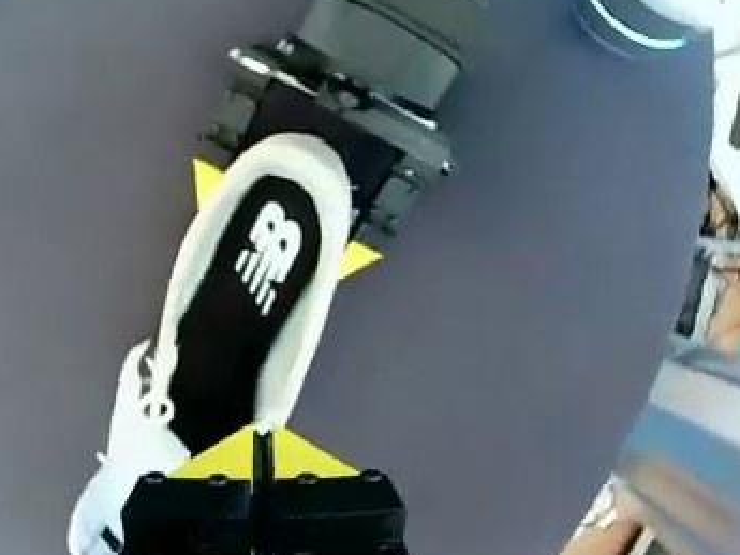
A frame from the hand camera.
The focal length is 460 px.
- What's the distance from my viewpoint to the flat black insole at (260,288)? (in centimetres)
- 25.8 cm
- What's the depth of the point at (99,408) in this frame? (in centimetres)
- 27.9 cm
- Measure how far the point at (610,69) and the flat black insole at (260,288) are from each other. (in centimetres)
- 35.2 cm
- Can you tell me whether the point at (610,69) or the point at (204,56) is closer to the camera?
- the point at (204,56)
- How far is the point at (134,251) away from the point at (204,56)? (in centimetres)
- 14.5 cm
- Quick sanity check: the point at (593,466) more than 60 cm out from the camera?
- nope
